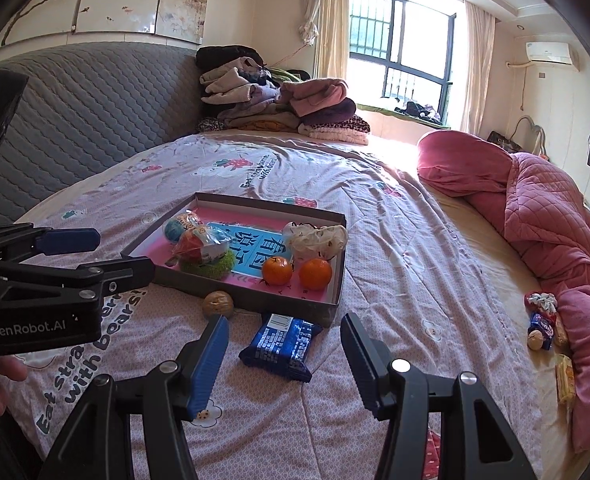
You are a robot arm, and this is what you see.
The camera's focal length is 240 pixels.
From the viewpoint of this shot, is the surface at (309, 49) under 130 cm away?
=> Nope.
Please tell me the depth of the surface at (260, 207) as seen from the camera.
=> 45.2 cm.
what depth is the surface at (170, 61) at
=> 92.4 cm.
Give me the depth of the surface at (460, 163).
=> 65.4 cm.
How far into the scene is the surface at (318, 52), counting from the camera?
=> 204.6 cm.
What is the distance between the camera and the surface at (188, 386)?
=> 6.4 cm.
How far is the surface at (137, 77) from where the picture was taken?
=> 73.3 cm.
